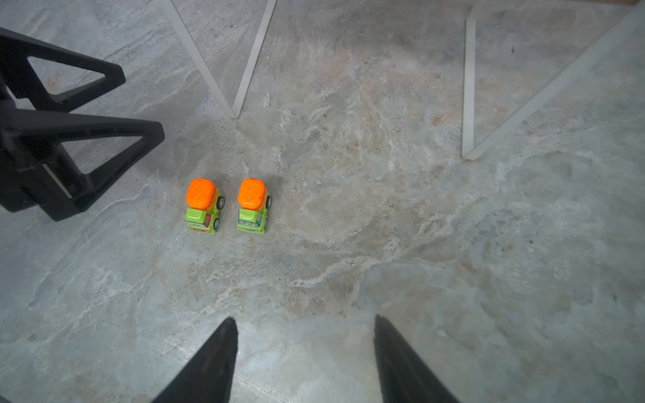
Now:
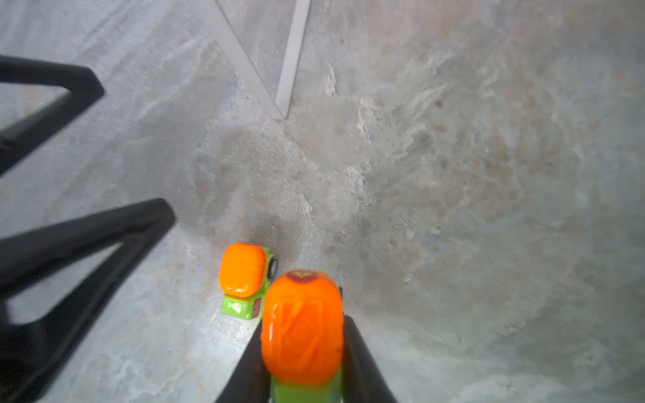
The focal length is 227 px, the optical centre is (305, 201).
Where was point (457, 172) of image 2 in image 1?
[332, 151]
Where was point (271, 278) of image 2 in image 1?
[219, 208]
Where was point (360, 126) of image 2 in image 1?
[281, 125]
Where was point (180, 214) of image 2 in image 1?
[161, 173]
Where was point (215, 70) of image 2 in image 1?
[195, 87]
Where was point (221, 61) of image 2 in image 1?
[199, 83]
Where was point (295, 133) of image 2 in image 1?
[242, 127]
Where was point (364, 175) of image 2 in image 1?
[281, 152]
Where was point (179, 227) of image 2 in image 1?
[160, 181]
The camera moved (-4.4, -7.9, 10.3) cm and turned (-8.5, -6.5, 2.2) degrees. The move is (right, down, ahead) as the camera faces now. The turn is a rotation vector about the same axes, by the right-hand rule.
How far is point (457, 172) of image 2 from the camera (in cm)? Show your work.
Same point in image 1: (332, 151)
Lens distortion: small
Without the rotation = (332, 151) rotated by (8.5, 6.5, -2.2) degrees = (358, 111)
Shift in x = 358 - 457 = -99 px
Pixels from centre = 358 - 305 = 53 px
Depth = (focal length * move right - pixels from centre * move ahead) / shift = (227 * (-4.4) - 53 * 10.3) / (-99) = (-998.8 - 545.9) / (-99) = -1544.7 / (-99) = 15.6 cm
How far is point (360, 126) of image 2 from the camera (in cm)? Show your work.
Same point in image 1: (281, 125)
Lens distortion: small
Without the rotation = (281, 125) rotated by (8.5, 6.5, -2.2) degrees = (302, 86)
Shift in x = 302 - 360 = -58 px
Pixels from centre = 302 - 305 = -3 px
Depth = (focal length * move right - pixels from centre * move ahead) / shift = (227 * (-4.4) - (-3) * 10.3) / (-58) = (-998.8 - (-30.9)) / (-58) = -967.9 / (-58) = 16.7 cm
